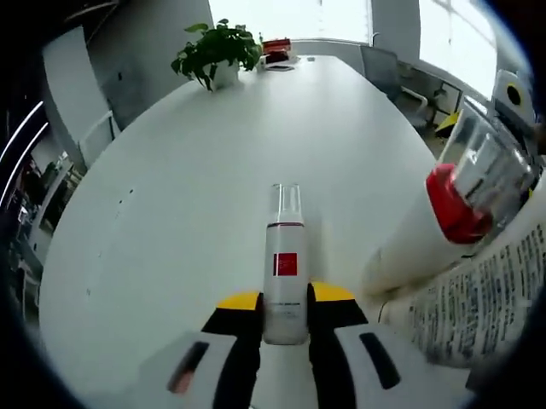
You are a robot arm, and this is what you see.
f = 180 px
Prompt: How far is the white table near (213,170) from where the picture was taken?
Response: Depth: 27.6 centimeters.

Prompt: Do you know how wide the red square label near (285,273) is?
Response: The red square label near (285,273): about 1.4 centimeters.

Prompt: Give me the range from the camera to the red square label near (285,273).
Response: 10.3 centimeters or so.

